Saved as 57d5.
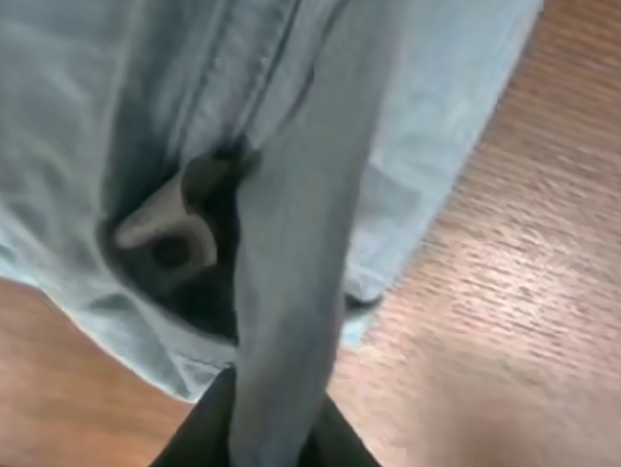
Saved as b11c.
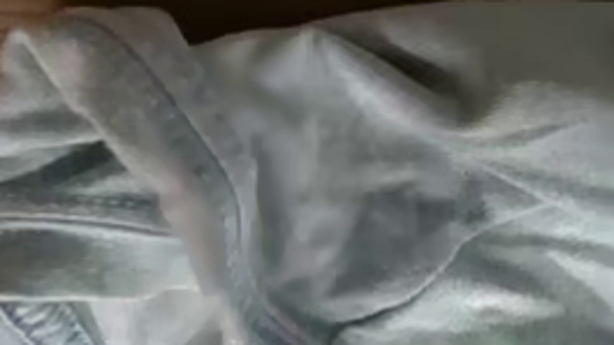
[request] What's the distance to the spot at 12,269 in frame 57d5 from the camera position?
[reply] about 14.0 centimetres
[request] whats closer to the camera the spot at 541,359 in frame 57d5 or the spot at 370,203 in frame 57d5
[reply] the spot at 370,203 in frame 57d5
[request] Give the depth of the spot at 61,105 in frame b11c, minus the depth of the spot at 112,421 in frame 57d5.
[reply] -6.2 centimetres
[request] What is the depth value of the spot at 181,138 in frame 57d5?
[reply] about 12.4 centimetres
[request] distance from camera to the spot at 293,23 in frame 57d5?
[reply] about 11.1 centimetres
